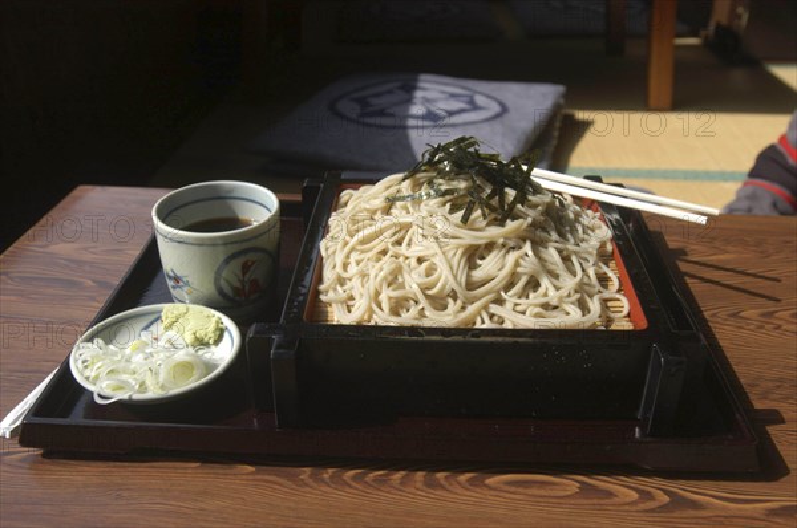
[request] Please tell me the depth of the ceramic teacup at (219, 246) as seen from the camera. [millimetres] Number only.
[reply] 664
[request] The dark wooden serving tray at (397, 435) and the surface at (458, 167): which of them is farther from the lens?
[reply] surface at (458, 167)
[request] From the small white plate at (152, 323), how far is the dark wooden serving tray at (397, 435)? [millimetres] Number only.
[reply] 167
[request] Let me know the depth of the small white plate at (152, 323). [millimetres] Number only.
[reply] 676
